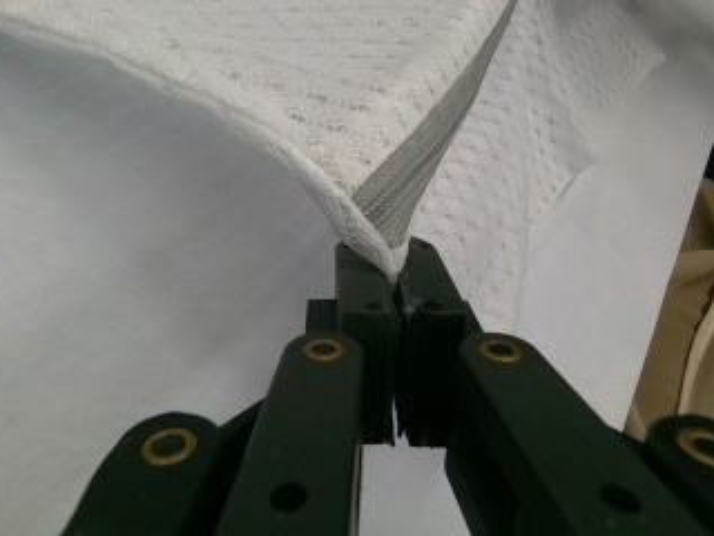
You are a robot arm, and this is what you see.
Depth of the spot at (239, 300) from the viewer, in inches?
Maybe 4.9in.
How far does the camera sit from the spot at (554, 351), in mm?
That's 178mm.
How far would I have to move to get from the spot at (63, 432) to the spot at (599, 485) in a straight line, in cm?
Approximately 10.0cm.
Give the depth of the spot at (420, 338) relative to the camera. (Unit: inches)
Close to 3.2in.
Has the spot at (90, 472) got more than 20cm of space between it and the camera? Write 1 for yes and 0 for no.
0
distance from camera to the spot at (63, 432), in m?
It's 0.098m away.
